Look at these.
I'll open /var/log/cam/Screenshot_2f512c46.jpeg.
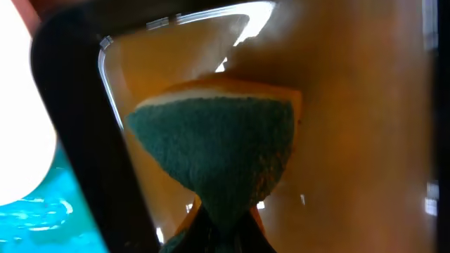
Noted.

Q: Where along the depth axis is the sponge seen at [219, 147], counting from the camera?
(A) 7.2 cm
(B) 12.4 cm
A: A
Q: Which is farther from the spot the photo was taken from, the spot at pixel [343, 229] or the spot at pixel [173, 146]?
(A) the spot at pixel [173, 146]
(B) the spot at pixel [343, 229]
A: B
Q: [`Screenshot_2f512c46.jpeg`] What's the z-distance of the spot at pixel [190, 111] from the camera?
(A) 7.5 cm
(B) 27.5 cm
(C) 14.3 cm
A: A
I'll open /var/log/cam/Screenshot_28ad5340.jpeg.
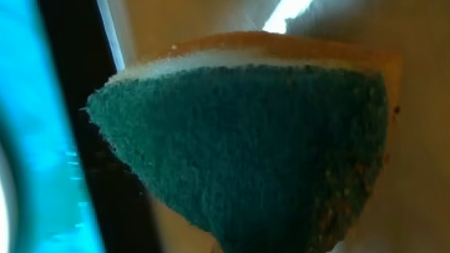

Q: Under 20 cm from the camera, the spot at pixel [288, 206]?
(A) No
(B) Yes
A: B
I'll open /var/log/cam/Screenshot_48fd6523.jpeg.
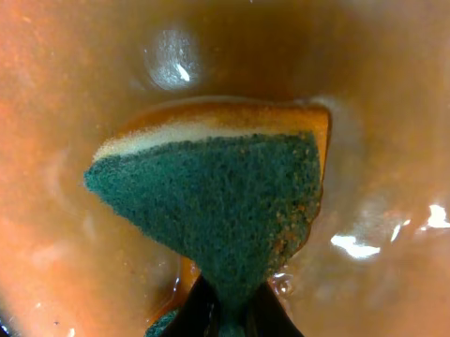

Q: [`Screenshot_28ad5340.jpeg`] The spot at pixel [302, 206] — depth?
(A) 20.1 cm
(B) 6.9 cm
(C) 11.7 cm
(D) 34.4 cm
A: B
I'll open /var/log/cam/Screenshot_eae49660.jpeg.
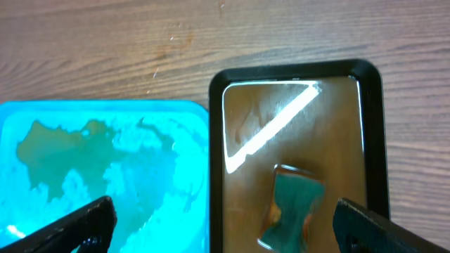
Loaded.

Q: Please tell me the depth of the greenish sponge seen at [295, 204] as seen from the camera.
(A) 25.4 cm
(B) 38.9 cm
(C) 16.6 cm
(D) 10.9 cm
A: A
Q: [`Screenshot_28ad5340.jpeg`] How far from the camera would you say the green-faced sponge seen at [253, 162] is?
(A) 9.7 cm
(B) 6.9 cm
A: B
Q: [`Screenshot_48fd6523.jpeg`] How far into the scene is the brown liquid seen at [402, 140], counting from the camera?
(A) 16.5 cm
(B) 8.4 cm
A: B
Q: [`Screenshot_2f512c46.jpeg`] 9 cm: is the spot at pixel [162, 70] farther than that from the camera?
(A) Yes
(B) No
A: A
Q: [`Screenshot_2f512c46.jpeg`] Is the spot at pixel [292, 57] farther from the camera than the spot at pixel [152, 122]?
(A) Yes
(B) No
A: A
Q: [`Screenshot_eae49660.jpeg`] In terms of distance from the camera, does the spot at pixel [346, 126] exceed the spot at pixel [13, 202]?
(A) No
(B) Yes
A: A
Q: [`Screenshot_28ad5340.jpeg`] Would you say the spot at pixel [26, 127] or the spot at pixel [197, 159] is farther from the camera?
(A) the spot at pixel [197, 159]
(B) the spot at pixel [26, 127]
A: B
